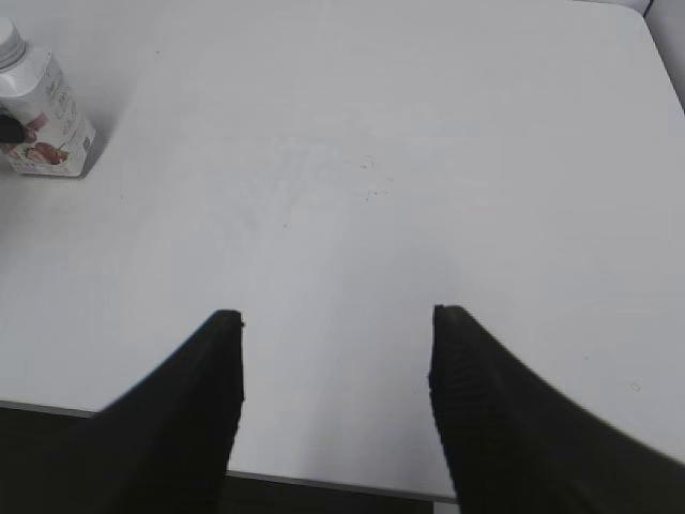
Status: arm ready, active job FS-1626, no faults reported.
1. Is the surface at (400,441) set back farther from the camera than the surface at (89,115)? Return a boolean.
False
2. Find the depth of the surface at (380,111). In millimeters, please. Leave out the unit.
515
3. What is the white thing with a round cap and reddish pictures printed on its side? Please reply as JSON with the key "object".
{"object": "carton"}
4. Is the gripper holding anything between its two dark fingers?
No, nothing
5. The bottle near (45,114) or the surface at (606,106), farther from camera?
surface at (606,106)
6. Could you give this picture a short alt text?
A mostly bare white tabletop with a carton at the upper left and two dark gripper fingers in the foreground.
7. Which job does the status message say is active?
FS-1626
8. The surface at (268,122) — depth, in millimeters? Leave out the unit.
502
